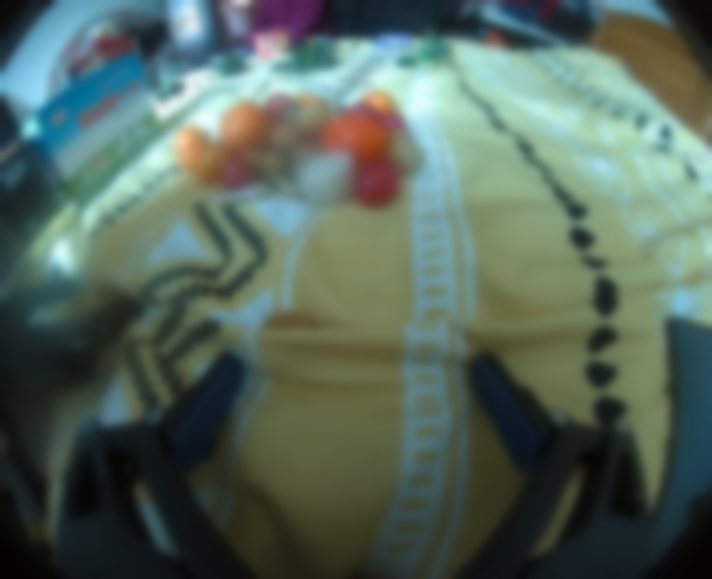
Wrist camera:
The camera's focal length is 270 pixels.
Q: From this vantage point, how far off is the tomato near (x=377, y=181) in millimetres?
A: Estimated at 144 mm.
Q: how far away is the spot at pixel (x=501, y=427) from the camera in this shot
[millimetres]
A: The depth is 71 mm.
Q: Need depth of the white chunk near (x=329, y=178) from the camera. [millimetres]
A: That's 149 mm.
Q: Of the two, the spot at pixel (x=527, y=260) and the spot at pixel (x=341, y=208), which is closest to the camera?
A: The closer one is the spot at pixel (x=527, y=260).
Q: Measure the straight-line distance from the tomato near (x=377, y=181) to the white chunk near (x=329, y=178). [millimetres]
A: About 28 mm, straight-line.
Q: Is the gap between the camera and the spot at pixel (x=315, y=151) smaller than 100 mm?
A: No
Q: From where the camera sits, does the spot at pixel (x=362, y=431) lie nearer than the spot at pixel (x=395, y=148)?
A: Yes
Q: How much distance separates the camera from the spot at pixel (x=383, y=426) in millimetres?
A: That's 77 mm.
